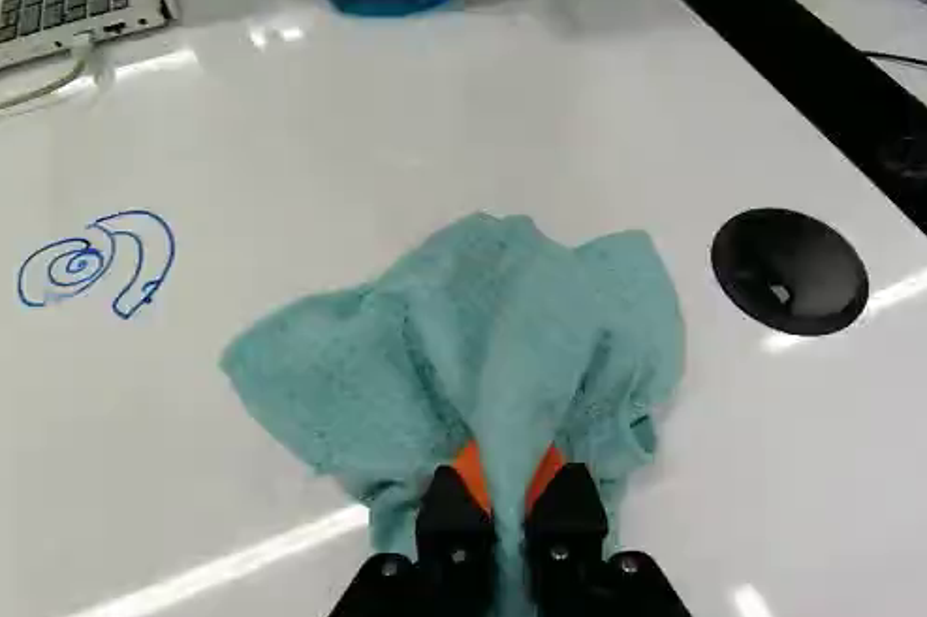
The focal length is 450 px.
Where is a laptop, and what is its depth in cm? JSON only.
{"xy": [29, 0], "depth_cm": 33.4}
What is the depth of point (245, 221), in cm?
26.5
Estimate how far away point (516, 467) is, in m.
0.142
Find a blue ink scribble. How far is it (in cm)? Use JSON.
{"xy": [66, 268], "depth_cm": 24.9}
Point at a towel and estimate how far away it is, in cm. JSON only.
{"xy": [412, 377], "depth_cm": 19.1}
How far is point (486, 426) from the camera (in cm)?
15.3
